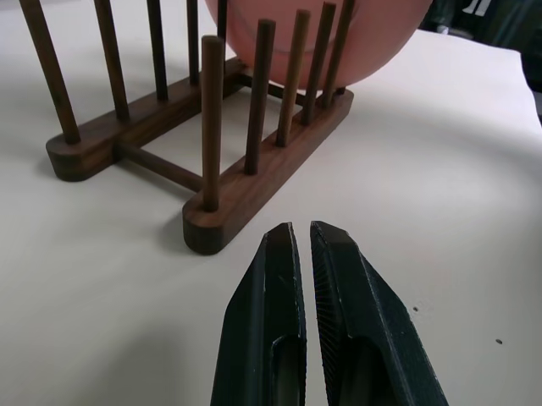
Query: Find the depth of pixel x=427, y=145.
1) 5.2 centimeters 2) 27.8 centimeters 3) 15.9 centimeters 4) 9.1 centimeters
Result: 2
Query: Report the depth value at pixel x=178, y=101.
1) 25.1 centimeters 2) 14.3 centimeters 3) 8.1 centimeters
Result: 1
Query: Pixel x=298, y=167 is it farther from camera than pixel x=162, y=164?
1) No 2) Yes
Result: 2
